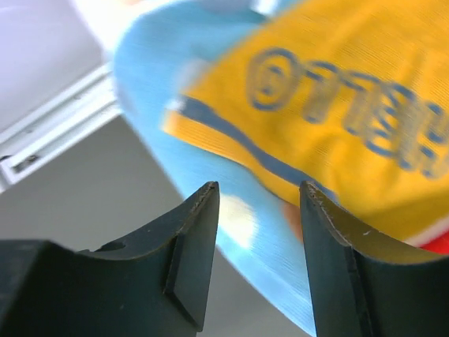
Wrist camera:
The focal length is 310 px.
| the light blue towel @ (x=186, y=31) lateral offset from jaws | 48 mm left. |
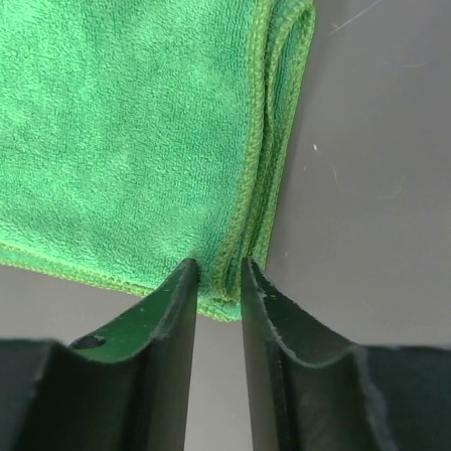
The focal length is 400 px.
| the green towel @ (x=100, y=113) lateral offset from jaws | 48 mm left. |
